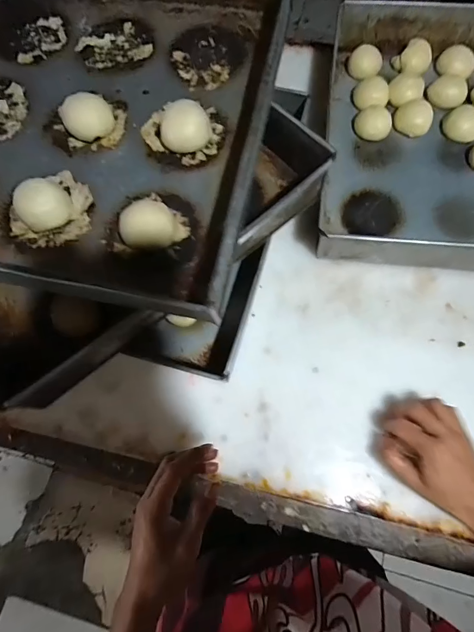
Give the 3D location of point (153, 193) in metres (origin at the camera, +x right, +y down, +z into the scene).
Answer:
(-0.086, -0.125, 0.357)

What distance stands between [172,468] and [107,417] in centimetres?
15.0

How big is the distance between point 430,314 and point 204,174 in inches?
13.27

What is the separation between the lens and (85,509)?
1.21 metres

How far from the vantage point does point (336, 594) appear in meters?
0.34

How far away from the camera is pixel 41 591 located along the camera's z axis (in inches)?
46.11

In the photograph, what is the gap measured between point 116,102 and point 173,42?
0.357 feet

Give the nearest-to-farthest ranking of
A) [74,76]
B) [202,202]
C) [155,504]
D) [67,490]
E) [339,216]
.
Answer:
[155,504]
[202,202]
[74,76]
[339,216]
[67,490]

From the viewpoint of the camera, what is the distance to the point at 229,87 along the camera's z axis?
392 millimetres

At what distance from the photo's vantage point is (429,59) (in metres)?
0.55

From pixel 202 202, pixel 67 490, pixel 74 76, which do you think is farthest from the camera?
pixel 67 490

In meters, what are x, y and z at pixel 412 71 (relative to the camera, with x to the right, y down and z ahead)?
(0.282, -0.393, 0.558)

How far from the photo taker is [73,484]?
120.8 cm

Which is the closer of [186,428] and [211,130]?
[211,130]

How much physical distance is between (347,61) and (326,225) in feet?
1.02

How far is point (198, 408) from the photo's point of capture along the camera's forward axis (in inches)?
16.82

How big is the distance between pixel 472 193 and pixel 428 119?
0.13 meters

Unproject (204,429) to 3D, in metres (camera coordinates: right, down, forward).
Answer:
(-0.040, 0.138, 0.423)

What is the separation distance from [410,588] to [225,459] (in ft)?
4.10

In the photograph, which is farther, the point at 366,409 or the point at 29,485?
the point at 29,485

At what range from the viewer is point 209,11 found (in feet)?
1.41

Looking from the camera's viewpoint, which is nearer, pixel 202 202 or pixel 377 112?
pixel 202 202

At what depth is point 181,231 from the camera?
1.112ft
